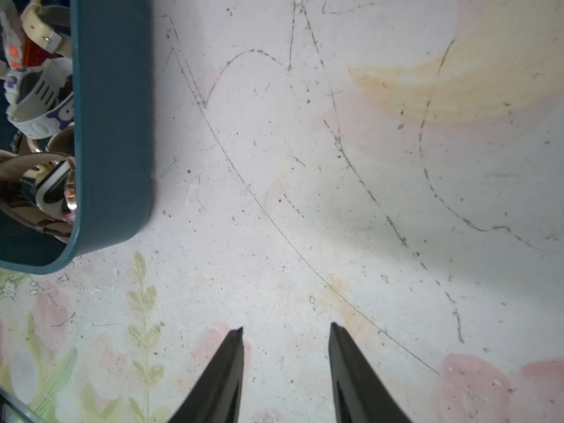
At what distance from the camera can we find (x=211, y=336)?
0.656 feet

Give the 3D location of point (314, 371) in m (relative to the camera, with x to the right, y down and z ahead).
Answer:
(0.024, 0.107, 0.173)

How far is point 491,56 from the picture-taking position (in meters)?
0.127

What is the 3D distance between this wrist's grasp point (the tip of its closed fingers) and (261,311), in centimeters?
9.2

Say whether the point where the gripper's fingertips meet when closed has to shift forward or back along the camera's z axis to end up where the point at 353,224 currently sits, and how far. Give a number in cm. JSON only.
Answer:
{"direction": "forward", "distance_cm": 6.1}

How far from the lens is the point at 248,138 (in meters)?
0.177

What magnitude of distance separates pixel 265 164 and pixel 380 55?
0.322 feet

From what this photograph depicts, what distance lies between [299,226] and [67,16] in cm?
20.7

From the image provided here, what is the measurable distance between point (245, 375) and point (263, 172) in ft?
0.496

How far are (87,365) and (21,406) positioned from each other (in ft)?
0.471

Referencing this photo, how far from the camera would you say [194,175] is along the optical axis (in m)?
0.195

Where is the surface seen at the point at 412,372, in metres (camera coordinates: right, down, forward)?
(0.083, 0.095, 0.152)

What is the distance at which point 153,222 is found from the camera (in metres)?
0.212

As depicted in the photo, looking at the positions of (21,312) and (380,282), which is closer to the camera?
(380,282)

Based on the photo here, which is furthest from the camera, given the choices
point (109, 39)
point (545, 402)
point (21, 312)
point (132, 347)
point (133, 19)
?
point (21, 312)

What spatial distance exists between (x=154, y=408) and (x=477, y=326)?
10.76 inches

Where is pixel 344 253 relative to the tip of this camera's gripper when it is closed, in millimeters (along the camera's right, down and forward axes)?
(41, -23, 64)

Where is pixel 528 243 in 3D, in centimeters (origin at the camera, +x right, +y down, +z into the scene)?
(13.4, 1.6, 12.8)

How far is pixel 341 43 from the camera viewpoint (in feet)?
0.497

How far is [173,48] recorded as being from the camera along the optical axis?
19.3cm

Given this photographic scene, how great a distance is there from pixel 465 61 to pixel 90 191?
0.757 feet

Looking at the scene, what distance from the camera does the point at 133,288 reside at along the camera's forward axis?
226 mm

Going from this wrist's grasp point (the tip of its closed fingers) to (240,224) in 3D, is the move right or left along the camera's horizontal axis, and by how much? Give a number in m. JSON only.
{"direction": "left", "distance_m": 0.034}

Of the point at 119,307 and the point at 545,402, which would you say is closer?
the point at 545,402

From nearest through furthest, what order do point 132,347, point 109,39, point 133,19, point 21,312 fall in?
1. point 109,39
2. point 133,19
3. point 132,347
4. point 21,312

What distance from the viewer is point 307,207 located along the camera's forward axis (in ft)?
0.546

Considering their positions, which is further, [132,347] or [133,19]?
[132,347]
